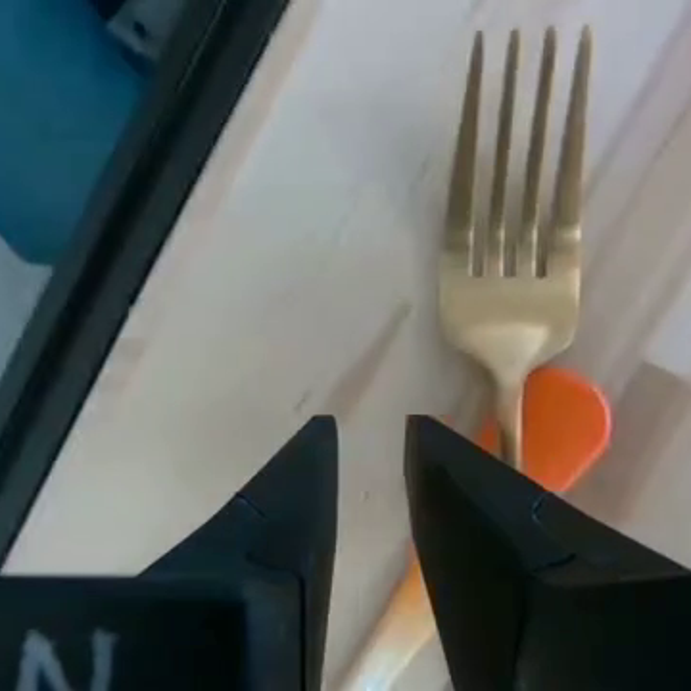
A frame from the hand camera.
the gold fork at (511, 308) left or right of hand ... right
